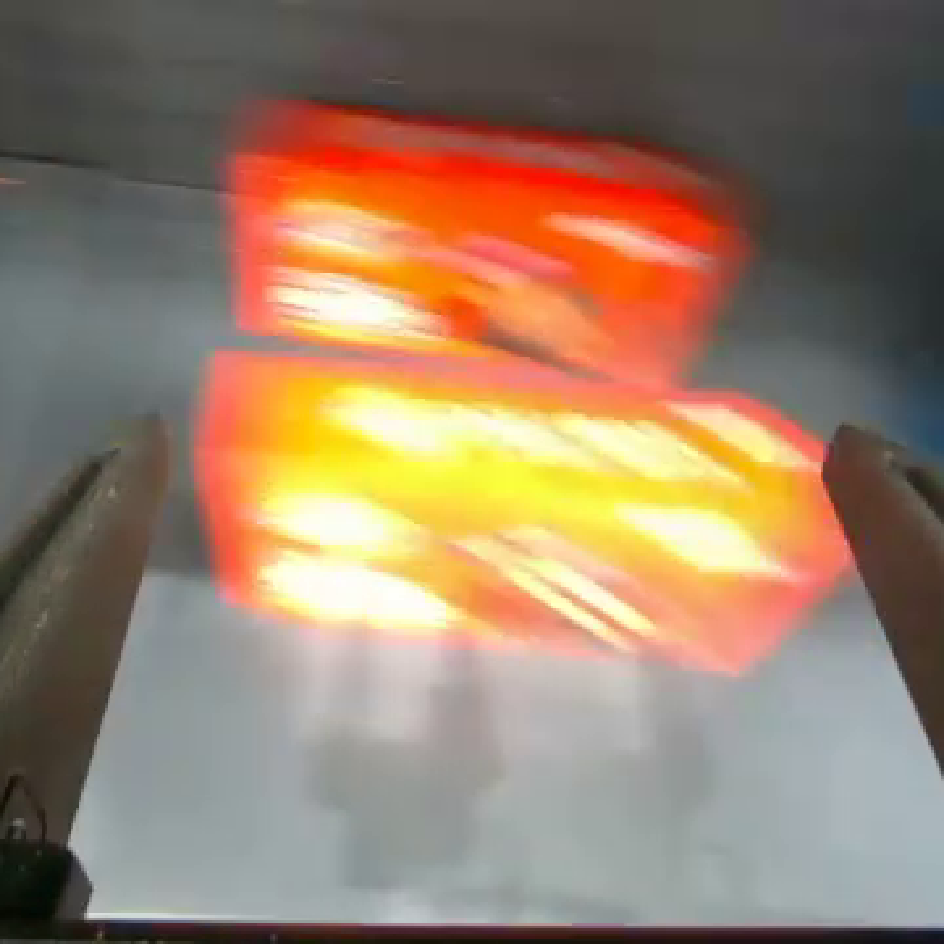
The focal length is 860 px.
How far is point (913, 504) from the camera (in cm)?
10.1
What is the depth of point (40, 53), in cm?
35.0
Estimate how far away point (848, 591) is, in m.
0.388
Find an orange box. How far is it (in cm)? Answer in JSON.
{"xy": [441, 237], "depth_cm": 38.4}
